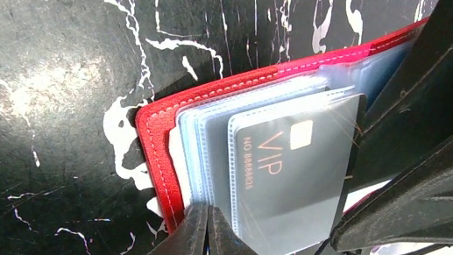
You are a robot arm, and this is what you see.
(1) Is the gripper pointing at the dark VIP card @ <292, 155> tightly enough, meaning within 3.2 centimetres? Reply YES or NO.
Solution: NO
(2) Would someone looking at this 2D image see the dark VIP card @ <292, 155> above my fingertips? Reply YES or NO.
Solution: YES
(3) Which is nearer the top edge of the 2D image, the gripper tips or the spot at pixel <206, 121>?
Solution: the spot at pixel <206, 121>
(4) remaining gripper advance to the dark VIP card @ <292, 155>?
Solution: 0.9 centimetres
